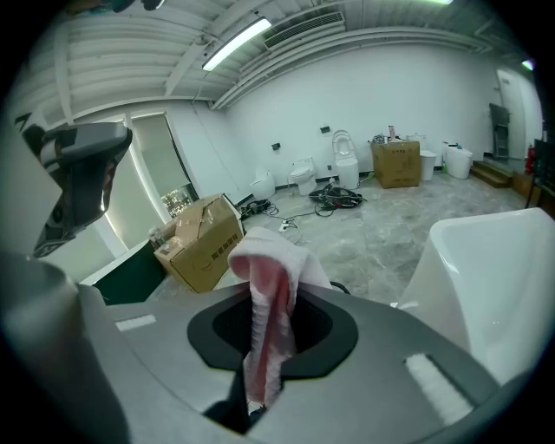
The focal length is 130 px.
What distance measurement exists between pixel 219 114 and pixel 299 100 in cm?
194.8

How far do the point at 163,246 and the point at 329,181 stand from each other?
2.79 metres

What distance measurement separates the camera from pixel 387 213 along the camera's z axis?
1125 millimetres

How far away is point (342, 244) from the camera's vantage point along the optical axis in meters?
1.02

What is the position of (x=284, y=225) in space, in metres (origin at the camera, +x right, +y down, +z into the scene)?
(0.072, 0.113, 1.562)

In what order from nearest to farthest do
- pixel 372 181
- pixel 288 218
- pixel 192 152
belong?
pixel 288 218 → pixel 372 181 → pixel 192 152

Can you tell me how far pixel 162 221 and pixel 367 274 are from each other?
9.281 feet

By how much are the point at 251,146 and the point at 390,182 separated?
2.97 metres

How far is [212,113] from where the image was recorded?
2.41m

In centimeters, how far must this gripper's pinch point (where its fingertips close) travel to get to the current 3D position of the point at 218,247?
116.8

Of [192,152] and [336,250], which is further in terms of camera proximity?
[192,152]

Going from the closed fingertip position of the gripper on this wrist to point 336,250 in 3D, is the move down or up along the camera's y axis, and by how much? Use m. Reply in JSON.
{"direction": "down", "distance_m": 0.221}

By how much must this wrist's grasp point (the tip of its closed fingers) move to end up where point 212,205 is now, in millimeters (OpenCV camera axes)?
(-598, -159, 1030)

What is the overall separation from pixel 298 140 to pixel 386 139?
1.63 meters

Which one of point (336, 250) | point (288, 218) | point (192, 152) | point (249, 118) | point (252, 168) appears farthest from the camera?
point (252, 168)

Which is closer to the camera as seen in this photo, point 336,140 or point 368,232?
point 368,232

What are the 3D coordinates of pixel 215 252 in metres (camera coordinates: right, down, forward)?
(-0.560, 0.326, 1.083)

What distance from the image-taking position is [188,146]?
2078mm

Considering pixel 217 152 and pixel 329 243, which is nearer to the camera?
pixel 329 243

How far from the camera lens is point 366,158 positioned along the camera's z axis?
2.08 meters

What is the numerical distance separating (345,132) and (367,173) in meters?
0.91

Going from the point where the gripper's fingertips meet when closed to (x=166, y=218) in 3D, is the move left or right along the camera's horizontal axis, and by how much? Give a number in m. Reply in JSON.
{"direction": "left", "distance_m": 1.892}

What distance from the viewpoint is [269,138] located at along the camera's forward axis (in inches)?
106.26

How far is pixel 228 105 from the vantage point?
8.343 feet

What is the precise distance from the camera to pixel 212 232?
3.501 feet

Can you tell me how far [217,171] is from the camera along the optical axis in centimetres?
262.9

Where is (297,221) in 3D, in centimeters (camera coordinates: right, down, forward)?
(24.4, 6.2, 158.8)
